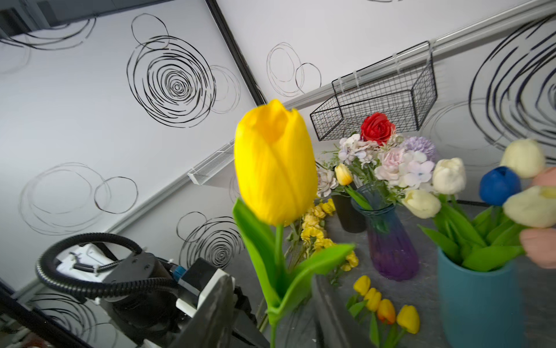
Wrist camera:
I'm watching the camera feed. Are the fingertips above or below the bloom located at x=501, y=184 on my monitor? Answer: In the photo, the fingertips are below the bloom located at x=501, y=184.
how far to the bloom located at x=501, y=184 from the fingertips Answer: Close to 28.4 centimetres.
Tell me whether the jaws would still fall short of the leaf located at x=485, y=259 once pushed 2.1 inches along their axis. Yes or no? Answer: yes
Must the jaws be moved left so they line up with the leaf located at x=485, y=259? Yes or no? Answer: no
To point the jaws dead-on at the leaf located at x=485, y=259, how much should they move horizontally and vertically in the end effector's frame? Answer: You'd move 25.6 centimetres to the right and 10.3 centimetres down.
